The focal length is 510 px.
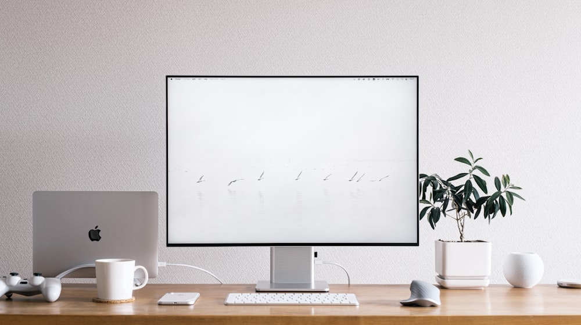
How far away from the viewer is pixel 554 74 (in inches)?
80.7

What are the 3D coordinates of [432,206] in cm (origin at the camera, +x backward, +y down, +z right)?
(-164, 14, 46)

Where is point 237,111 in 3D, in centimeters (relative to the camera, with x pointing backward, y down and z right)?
(-149, -15, -16)

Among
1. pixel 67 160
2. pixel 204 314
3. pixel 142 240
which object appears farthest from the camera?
pixel 67 160

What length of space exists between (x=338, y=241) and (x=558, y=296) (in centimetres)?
61

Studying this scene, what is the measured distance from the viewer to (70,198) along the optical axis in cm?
147

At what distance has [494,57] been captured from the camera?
2.04m

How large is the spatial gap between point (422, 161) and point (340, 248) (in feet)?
1.55

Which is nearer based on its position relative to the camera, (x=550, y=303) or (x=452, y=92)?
(x=550, y=303)

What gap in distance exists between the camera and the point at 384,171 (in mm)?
1489

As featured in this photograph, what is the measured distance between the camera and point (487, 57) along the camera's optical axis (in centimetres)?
204

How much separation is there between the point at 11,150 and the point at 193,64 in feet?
2.62

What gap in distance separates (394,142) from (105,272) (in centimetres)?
87

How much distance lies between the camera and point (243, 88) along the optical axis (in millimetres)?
1490

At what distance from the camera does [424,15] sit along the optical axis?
6.66ft

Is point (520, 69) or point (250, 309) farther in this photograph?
point (520, 69)

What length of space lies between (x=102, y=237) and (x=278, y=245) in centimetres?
51

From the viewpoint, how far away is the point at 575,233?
2041mm

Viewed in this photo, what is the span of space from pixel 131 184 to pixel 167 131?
2.07ft

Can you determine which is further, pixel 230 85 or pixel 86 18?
pixel 86 18

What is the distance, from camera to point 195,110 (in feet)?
4.86

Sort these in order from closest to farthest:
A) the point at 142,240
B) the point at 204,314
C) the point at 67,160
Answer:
the point at 204,314
the point at 142,240
the point at 67,160

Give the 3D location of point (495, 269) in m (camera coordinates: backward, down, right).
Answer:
(-2.03, 0.43, 0.82)
